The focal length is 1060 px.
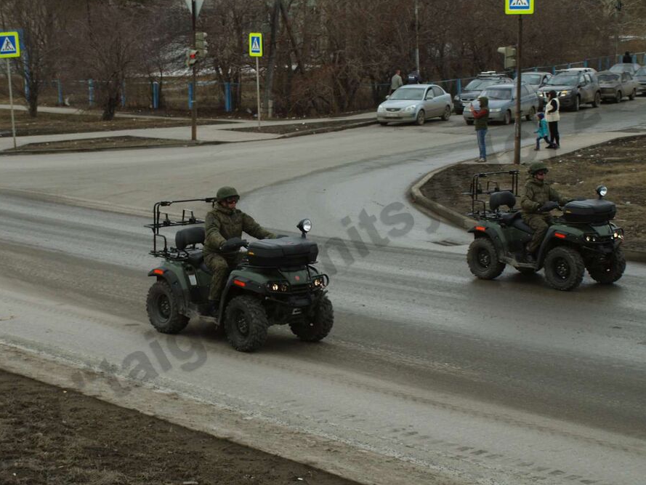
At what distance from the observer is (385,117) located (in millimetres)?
41246

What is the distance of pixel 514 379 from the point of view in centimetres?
928

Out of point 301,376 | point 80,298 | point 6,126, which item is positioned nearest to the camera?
point 301,376

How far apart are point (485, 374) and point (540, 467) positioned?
243 cm

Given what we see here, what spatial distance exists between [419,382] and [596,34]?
209 feet

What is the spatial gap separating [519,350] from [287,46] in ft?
129

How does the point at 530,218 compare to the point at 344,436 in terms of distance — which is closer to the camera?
the point at 344,436

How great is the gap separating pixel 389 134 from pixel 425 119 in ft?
14.3

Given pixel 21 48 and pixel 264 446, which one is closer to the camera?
pixel 264 446

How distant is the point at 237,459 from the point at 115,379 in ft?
8.28

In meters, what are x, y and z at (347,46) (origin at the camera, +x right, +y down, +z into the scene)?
(1.11, -8.87, 48.53)

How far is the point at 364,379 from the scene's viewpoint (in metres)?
9.32

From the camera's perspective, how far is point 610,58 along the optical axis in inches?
2729

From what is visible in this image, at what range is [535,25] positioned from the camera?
2398 inches

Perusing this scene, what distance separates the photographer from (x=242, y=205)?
71.1 feet

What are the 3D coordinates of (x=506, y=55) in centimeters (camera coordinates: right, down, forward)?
(466, -476, 2738)

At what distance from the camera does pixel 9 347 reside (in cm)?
1024

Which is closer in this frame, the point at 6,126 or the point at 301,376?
the point at 301,376

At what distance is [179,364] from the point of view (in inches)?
388

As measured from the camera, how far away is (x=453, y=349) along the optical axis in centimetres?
1040

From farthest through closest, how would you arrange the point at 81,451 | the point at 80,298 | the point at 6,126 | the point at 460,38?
the point at 460,38, the point at 6,126, the point at 80,298, the point at 81,451

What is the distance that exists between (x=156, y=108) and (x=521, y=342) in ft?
137

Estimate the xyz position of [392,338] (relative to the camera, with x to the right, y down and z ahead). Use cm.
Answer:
(72, 99, 1089)
